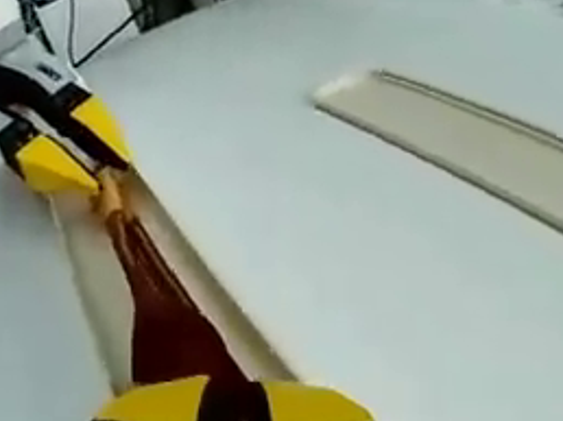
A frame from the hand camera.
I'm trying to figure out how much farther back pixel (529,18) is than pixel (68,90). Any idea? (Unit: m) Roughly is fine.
0.10 meters
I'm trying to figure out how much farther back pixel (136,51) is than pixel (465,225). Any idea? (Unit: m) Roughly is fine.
0.32 meters
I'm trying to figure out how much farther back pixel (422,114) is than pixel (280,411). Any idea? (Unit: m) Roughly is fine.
0.16 meters
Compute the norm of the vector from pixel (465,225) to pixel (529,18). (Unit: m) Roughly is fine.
0.27 meters
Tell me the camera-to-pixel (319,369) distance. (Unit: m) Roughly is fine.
0.15 meters
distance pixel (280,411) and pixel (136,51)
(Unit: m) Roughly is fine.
0.50 meters
